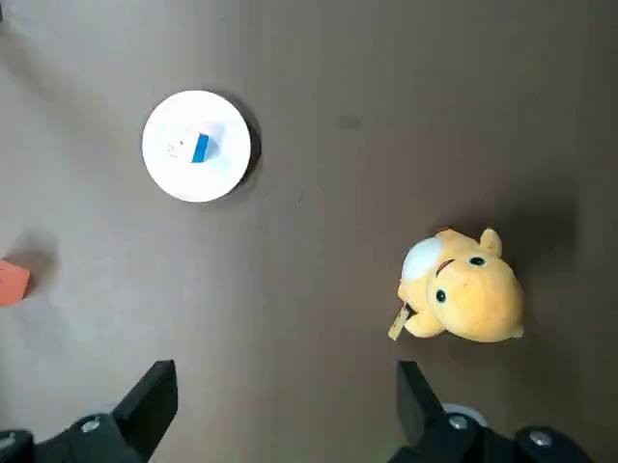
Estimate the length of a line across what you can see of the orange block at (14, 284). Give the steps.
Actual size ≈ 6.6 cm
Edge pixels: (14, 265), (14, 302)
Apparent size = 302 - 265 = 37 px
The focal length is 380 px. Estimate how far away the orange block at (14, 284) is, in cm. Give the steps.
Distance from the camera = focal length × actual size / apparent size = 380 × 6.6 / 37 = 67.8 cm
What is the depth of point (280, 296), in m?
0.67
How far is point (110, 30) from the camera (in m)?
0.63
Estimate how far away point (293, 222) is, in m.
0.65
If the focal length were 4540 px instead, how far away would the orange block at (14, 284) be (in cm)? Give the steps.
Distance from the camera = focal length × actual size / apparent size = 4540 × 6.6 / 37 = 809.8 cm
